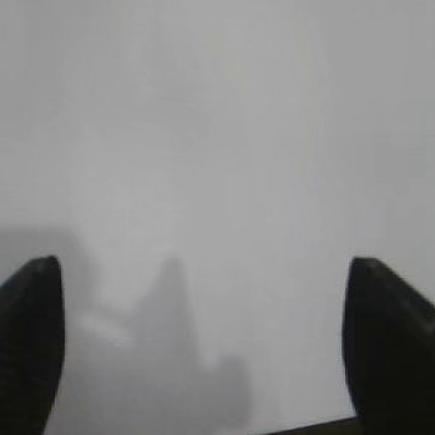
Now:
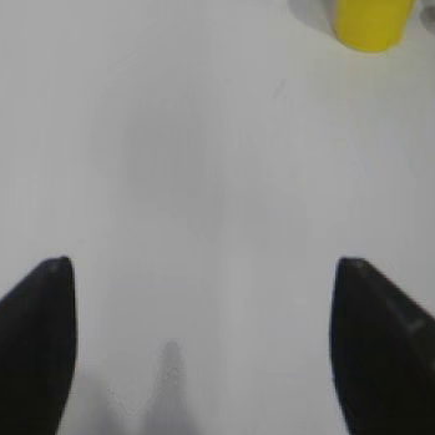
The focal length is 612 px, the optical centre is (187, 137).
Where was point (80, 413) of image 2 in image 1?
out of view
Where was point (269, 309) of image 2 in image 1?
[186, 224]
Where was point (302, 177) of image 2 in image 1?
[203, 68]
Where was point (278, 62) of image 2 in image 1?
out of view
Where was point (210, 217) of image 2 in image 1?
[108, 133]
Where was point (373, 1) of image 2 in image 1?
out of view
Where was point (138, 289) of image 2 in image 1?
[42, 230]
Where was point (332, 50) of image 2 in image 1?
out of view
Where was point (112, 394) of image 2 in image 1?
hidden
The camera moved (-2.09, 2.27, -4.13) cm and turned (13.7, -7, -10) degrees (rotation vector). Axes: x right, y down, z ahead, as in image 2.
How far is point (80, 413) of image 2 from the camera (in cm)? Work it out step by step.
In image 1: out of view, so can't triangulate
Depth ≈ 27.6 cm
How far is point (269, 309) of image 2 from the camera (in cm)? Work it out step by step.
In image 1: (186, 224)
Lens distortion: small
Without the rotation = (186, 224) rotated by (-13.7, 7, 10) degrees = (234, 387)
Disparity in y = 387 - 309 = 78 px
Pixels from centre = 387 - 137 = 250 px
Depth = (focal length * move down - pixels from centre * move ahead) / disparity = (612 * 2.27 - 250 * (-4.13)) / 78 = (1389.24 - (-1032.5)) / 78 = 2421.74 / 78 = 31.0 cm
